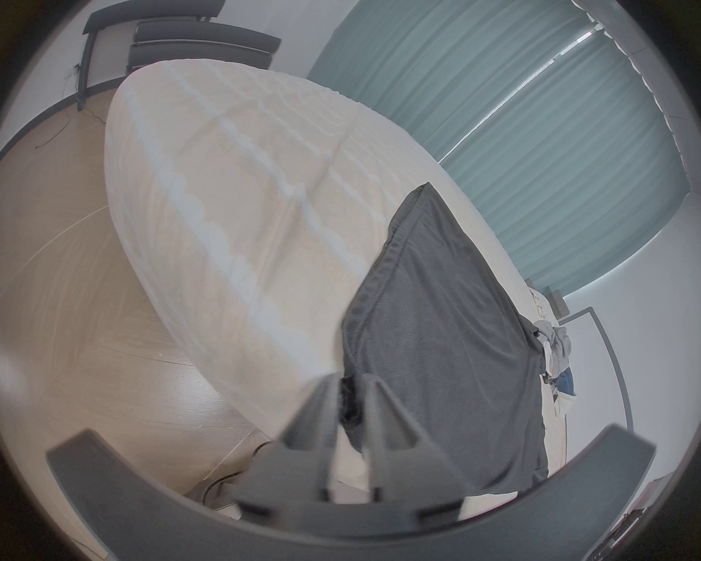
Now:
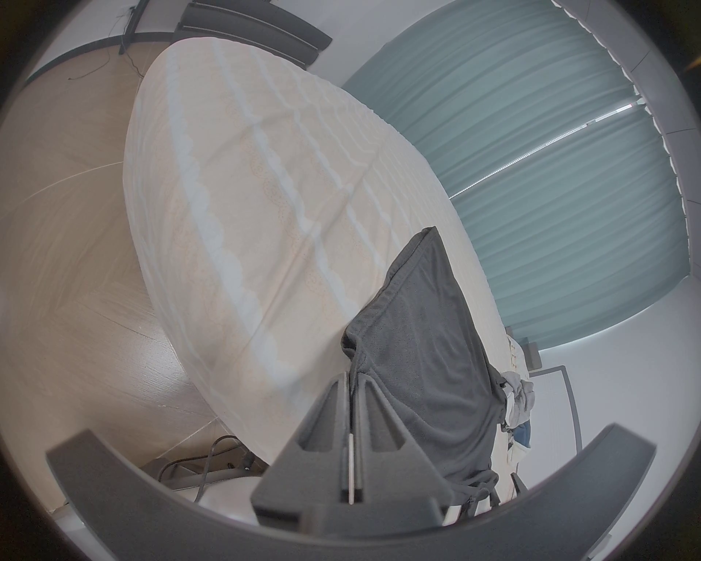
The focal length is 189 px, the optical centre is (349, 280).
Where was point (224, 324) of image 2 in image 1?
[217, 297]
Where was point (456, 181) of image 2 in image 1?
[440, 145]
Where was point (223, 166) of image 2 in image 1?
[196, 153]
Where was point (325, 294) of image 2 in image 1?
[324, 250]
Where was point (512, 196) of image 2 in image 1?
[499, 145]
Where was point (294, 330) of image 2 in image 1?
[296, 290]
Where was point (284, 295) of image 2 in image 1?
[277, 255]
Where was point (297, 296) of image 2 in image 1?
[292, 255]
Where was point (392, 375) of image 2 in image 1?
[419, 327]
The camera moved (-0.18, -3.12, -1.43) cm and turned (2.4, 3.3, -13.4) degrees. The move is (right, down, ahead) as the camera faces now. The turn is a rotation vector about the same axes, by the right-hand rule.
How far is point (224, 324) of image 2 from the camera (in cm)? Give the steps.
In image 1: (217, 297)
Lens distortion: too large to triangulate
Depth by eye ≈ 10.1 cm
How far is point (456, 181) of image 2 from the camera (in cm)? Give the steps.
In image 1: (440, 145)
Lens distortion: too large to triangulate
Depth by eye ≈ 134.6 cm
